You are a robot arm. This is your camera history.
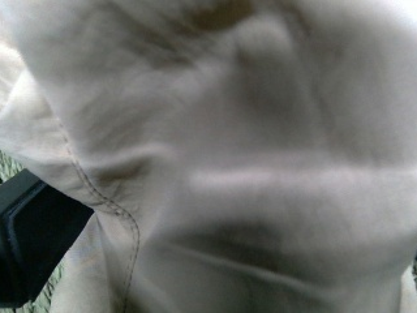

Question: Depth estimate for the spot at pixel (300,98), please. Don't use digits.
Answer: two inches

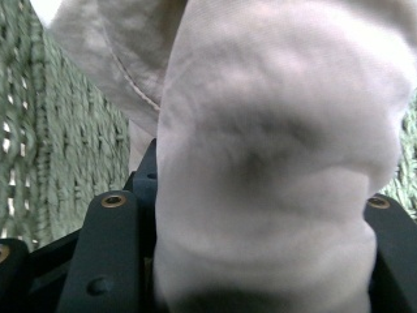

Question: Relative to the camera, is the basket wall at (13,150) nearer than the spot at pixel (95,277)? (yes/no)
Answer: no

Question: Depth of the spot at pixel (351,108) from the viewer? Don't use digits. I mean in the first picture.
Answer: two inches

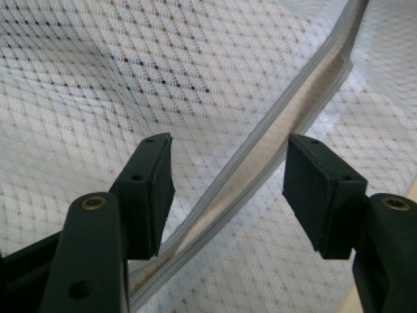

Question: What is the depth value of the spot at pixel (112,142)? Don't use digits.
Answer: six inches

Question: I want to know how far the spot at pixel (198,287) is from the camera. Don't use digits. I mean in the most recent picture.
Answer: five inches

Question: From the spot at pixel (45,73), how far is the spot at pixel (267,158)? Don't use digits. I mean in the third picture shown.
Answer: six inches

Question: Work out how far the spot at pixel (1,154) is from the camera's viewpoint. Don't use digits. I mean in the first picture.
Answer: five inches

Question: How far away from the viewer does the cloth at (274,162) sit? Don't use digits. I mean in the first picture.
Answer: two inches

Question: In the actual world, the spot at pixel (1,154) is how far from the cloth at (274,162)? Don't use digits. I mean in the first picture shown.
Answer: five inches

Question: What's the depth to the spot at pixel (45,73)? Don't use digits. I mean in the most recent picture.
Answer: seven inches

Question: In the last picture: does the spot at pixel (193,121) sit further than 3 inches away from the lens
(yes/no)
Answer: yes

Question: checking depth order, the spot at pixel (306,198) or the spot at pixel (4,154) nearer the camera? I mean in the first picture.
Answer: the spot at pixel (306,198)

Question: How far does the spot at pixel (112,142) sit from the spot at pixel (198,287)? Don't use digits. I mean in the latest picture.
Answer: four inches

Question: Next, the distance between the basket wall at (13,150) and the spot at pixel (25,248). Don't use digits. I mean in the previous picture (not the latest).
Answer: three inches

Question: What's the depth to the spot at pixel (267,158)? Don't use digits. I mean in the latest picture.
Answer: six inches

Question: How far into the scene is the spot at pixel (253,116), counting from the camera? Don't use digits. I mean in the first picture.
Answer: two inches

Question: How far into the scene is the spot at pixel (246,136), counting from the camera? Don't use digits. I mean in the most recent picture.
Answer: seven inches

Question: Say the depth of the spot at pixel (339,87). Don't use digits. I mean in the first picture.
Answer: two inches

